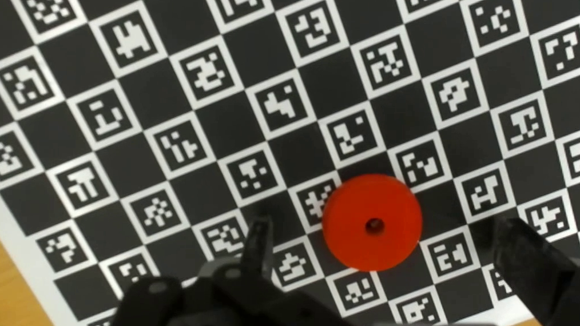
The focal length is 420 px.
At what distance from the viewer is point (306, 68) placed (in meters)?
0.148

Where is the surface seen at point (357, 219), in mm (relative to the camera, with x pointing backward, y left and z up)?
(-151, -25, -21)

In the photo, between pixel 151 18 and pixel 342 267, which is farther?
pixel 342 267

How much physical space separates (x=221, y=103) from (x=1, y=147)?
8.1 cm

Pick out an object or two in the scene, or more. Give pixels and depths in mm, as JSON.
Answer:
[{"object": "orange circle", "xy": [372, 222], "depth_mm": 157}]

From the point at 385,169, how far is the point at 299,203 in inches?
1.39

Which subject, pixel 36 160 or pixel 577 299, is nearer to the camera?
pixel 577 299

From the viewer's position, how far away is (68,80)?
150mm

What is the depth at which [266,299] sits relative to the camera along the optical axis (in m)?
0.100

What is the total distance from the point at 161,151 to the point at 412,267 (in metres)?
0.107

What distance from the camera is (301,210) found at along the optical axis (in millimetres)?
161

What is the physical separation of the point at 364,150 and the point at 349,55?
1.37 inches

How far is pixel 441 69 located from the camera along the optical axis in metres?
0.148

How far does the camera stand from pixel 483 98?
0.492ft

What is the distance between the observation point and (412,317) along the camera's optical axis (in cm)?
17.1

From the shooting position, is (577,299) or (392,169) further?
(392,169)

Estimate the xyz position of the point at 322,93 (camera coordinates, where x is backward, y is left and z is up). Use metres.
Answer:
(-0.150, -0.012, 0.025)

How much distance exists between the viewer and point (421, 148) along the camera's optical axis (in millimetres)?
154
